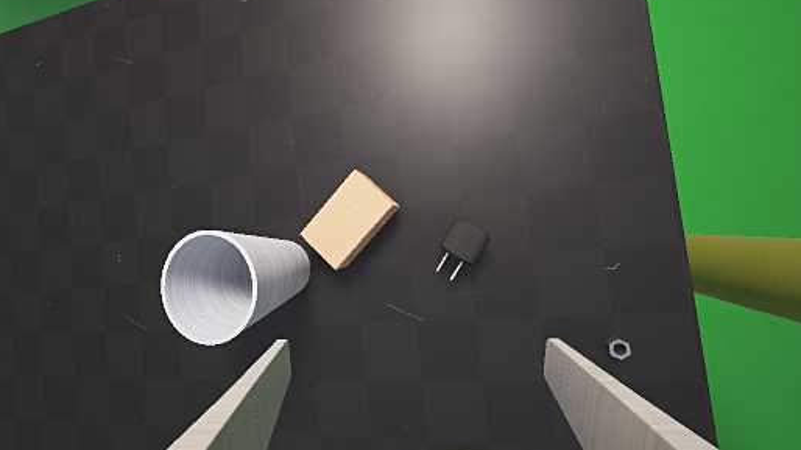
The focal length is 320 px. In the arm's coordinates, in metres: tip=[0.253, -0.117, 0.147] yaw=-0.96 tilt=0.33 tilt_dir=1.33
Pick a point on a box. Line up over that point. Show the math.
Box: at (349, 220)
Going straight down, the gripper lands at: (440, 286)
Error right in the picture ≈ -0.070 m
Error up in the picture ≈ 0.057 m
Picture right, in the arm's axes = (cos(yaw), sin(yaw)) = (cos(-0.96), sin(-0.96)) = (0.574, -0.819)
Picture up, in the arm's axes = (-sin(yaw), cos(yaw)) = (0.819, 0.574)
Move = error right × picture right + error up × picture up = -0.070 × (0.574, -0.819) + 0.057 × (0.819, 0.574) = (0.007, 0.090) m
Target = tip + move = (0.253, -0.117) + (0.007, 0.090) = (0.260, -0.027) m
Length of the move = √(0.007² + 0.090²) = 0.090 m
Lined up already (within 0.02 m)? 0.090 ≥ 0.02, so no
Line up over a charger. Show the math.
Charger: at (463, 243)
Going straight down, the gripper lands at: (440, 286)
Error right in the picture ≈ 0.019 m
Error up in the picture ≈ 0.038 m
Picture right, in the arm's axes = (cos(yaw), sin(yaw)) = (cos(-0.96), sin(-0.96)) = (0.574, -0.819)
Picture up, in the arm's axes = (-sin(yaw), cos(yaw)) = (0.819, 0.574)
Move = error right × picture right + error up × picture up = 0.019 × (0.574, -0.819) + 0.038 × (0.819, 0.574) = (0.042, 0.006) m
Target = tip + move = (0.253, -0.117) + (0.042, 0.006) = (0.295, -0.111) m
Length of the move = √(0.042² + 0.006²) = 0.042 m
Lined up already (within 0.02 m)? 0.042 ≥ 0.02, so no
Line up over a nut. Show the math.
Nut: at (619, 354)
Going straight down, the gripper lands at: (440, 286)
Error right in the picture ≈ 0.127 m
Error up in the picture ≈ -0.044 m
Picture right, in the arm's axes = (cos(yaw), sin(yaw)) = (cos(-0.96), sin(-0.96)) = (0.574, -0.819)
Picture up, in the arm's axes = (-sin(yaw), cos(yaw)) = (0.819, 0.574)
Move = error right × picture right + error up × picture up = 0.127 × (0.574, -0.819) + (-0.044) × (0.819, 0.574) = (0.037, -0.129) m
Target = tip + move = (0.253, -0.117) + (0.037, -0.129) = (0.290, -0.246) m
Length of the move = √(0.037² + (-0.129)²) = 0.134 m
Lined up already (within 0.02 m)? 0.134 ≥ 0.02, so no
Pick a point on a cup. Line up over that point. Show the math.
Cup: at (223, 282)
Going straight down, the gripper lands at: (440, 286)
Error right in the picture ≈ -0.174 m
Error up in the picture ≈ 0.007 m
Picture right, in the arm's axes = (cos(yaw), sin(yaw)) = (cos(-0.96), sin(-0.96)) = (0.574, -0.819)
Picture up, in the arm's axes = (-sin(yaw), cos(yaw)) = (0.819, 0.574)
Move = error right × picture right + error up × picture up = -0.174 × (0.574, -0.819) + 0.007 × (0.819, 0.574) = (-0.094, 0.147) m
Target = tip + move = (0.253, -0.117) + (-0.094, 0.147) = (0.159, 0.030) m
Length of the move = √((-0.094)² + 0.147²) = 0.174 m
Lined up already (within 0.02 m)? 0.174 ≥ 0.02, so no
